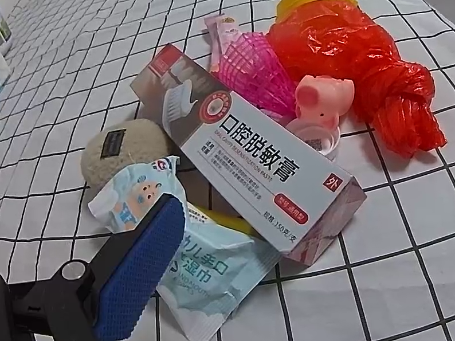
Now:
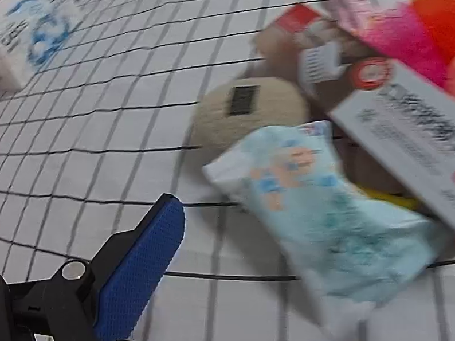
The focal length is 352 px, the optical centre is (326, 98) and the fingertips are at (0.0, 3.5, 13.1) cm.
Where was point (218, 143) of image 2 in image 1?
[97, 183]
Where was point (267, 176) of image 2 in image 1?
[125, 209]
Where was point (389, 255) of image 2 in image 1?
[224, 273]
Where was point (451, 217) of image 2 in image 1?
[272, 237]
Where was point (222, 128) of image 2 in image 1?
[98, 170]
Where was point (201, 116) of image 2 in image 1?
[85, 160]
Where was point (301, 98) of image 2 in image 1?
[162, 136]
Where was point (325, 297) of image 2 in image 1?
[178, 310]
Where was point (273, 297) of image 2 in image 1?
[149, 311]
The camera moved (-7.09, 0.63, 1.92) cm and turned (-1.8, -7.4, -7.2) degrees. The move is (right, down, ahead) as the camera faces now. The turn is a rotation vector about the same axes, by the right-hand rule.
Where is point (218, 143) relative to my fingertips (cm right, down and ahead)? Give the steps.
Same point in image 1: (97, 183)
Lens distortion: too large to triangulate
Estimated depth ≈ 19.7 cm
Right of the camera ≈ -6.3 cm
Down from the camera ≈ 2.6 cm
From the fingertips = (right, down, depth) − fingertips = (-6.3, 2.6, 19.7) − (0.0, 3.5, 13.1) = (-6.3, -0.9, 6.6) cm
Would the fingertips close on that exact spot? no
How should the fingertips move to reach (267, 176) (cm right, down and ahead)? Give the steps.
Same point in image 1: (125, 209)
Lens distortion: too large to triangulate
Estimated depth ≈ 16.8 cm
Right of the camera = (x − centre x) × depth / focal length = (267 − 326) × 16.8 / 352 = -2.8 cm
Down from the camera = (y − centre y) × depth / focal length = (176 − 98) × 16.8 / 352 = 3.7 cm
From the fingertips = (right, down, depth) − fingertips = (-2.8, 3.7, 16.8) − (0.0, 3.5, 13.1) = (-2.8, 0.2, 3.7) cm
Would the fingertips close on that exact spot? no
